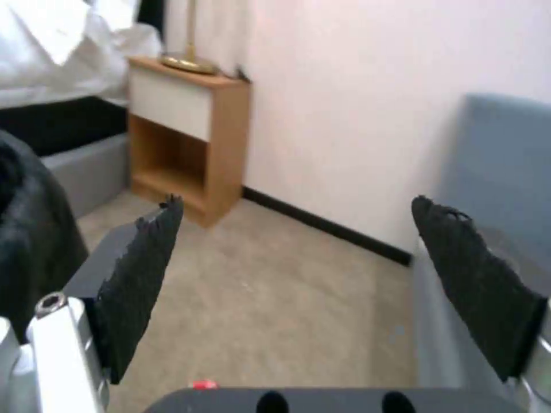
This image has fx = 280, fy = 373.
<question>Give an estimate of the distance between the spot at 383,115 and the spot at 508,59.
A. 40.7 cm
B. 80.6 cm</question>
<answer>A. 40.7 cm</answer>
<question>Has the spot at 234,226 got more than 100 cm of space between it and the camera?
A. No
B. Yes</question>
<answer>B. Yes</answer>
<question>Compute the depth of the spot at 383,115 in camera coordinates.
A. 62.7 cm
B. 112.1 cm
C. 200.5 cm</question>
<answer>B. 112.1 cm</answer>
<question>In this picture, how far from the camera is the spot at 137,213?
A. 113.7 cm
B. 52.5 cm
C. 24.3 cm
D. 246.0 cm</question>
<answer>A. 113.7 cm</answer>
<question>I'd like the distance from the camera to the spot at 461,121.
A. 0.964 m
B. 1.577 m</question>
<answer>A. 0.964 m</answer>
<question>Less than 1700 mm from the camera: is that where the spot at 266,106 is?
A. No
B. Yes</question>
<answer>B. Yes</answer>
